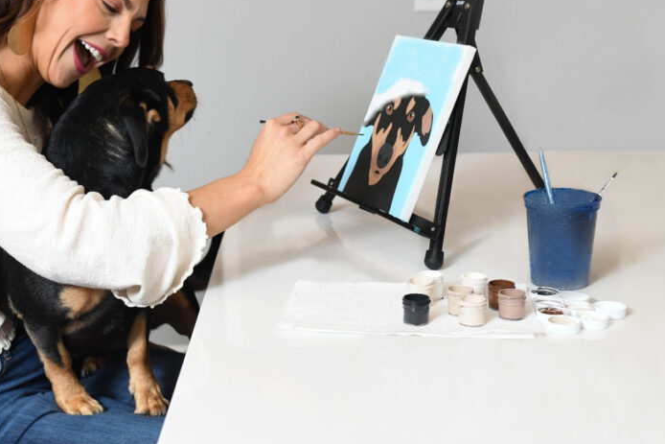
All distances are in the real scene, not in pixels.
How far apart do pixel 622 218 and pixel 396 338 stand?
2.20 ft

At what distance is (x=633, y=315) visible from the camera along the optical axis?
1.01 metres

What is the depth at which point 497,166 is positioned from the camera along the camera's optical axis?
6.12 feet

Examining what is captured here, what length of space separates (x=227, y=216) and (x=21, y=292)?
305mm

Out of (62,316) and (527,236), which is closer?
(62,316)

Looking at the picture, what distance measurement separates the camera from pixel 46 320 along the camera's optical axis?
3.59 feet

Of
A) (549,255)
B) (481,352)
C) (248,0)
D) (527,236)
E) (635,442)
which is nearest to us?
(635,442)

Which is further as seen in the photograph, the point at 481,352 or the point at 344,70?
the point at 344,70

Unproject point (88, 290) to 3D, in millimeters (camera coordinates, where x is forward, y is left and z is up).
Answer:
(1082, 331, -93)

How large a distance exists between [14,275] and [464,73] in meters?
0.72

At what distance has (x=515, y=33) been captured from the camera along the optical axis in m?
2.49

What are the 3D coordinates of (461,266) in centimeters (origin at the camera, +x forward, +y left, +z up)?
(121, -19, -6)

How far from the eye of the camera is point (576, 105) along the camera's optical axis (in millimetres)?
2578

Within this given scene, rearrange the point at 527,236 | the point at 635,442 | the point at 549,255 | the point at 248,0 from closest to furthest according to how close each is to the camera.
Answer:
1. the point at 635,442
2. the point at 549,255
3. the point at 527,236
4. the point at 248,0

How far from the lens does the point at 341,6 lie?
2.43 m

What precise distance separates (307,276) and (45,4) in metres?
0.56

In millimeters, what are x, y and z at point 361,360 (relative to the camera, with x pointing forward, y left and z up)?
(880, -31, -148)

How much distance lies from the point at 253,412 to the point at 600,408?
12.7 inches

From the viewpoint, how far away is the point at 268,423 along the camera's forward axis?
746 mm

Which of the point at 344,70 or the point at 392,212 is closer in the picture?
the point at 392,212

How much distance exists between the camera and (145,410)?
3.75ft

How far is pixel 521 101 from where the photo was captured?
255 cm

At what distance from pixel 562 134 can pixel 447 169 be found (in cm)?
144
